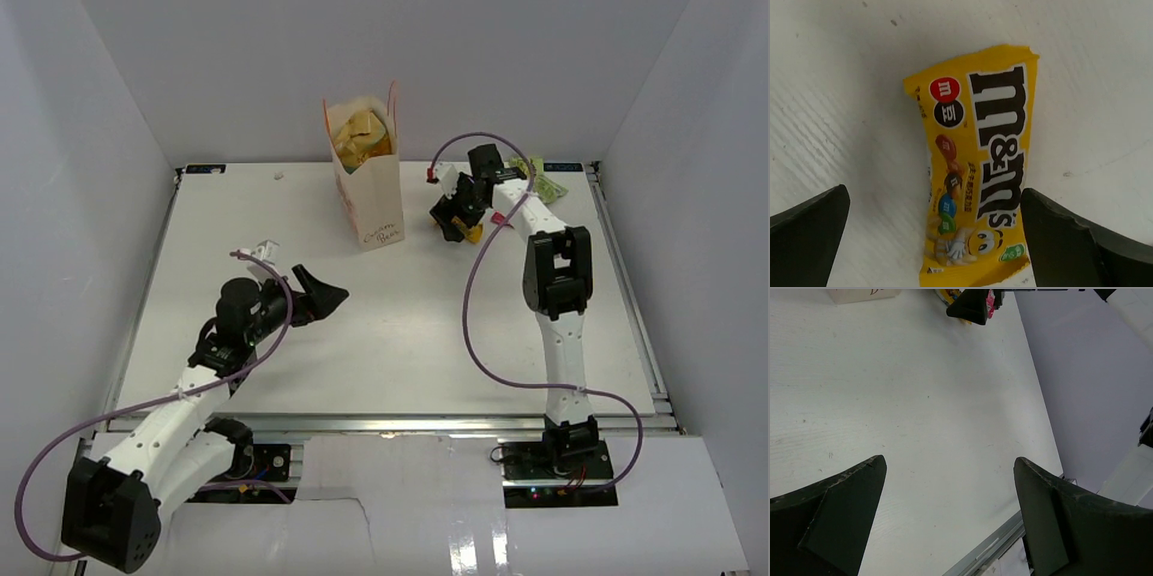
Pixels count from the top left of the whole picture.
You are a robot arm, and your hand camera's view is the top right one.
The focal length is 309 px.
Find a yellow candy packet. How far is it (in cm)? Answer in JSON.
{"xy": [974, 178], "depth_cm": 14.0}
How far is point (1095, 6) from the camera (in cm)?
14.9
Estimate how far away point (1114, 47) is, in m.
0.156
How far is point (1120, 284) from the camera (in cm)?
6.4
